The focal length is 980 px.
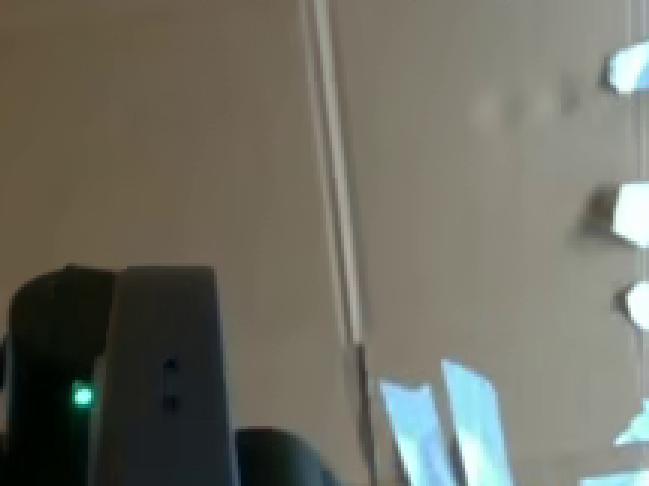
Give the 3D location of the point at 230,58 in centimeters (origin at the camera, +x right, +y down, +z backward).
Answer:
(-9.2, -17.3, -94.7)

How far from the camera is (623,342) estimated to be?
1077 millimetres

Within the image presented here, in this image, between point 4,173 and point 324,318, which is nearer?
point 4,173

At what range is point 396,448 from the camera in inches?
42.49

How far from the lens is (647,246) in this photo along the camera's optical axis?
1049mm

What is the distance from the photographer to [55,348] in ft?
0.981

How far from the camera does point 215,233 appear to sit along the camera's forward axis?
99.2 cm

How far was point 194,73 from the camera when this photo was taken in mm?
947

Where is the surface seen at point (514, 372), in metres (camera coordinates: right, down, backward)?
(0.197, 0.140, -1.073)

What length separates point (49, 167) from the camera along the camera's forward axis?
0.955m

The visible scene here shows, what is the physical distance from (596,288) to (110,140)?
20.35 inches

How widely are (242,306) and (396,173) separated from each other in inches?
8.03

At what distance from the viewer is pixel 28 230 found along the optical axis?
970mm

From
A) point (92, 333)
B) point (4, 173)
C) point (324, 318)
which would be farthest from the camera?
point (324, 318)

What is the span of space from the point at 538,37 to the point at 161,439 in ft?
3.053

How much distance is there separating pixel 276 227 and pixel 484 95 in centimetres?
23.5

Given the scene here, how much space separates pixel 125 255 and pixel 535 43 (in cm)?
44.2

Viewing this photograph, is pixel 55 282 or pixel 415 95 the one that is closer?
pixel 55 282

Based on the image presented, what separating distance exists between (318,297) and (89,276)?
69.1 centimetres

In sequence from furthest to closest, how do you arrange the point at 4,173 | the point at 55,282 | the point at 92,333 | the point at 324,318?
the point at 324,318 > the point at 4,173 > the point at 55,282 > the point at 92,333

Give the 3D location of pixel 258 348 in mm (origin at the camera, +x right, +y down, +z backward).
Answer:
(-73, 112, -1032)

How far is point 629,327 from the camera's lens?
1073mm

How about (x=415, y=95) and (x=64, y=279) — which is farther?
(x=415, y=95)
